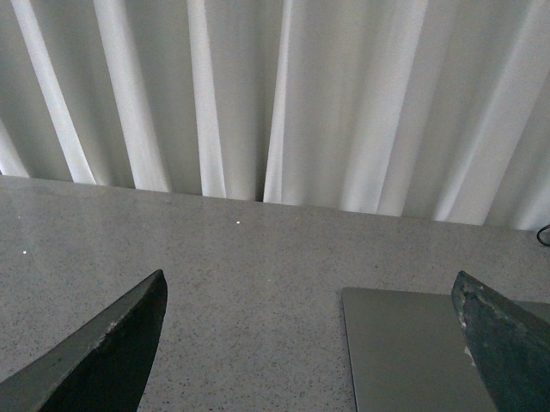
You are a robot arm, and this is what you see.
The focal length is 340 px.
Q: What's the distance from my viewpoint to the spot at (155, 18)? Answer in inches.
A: 21.4
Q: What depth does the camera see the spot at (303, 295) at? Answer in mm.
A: 477
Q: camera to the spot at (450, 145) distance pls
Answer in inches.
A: 23.7
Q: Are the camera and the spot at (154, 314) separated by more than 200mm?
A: No
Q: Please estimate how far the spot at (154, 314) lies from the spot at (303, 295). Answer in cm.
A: 40.6
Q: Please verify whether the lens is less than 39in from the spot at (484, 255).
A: Yes
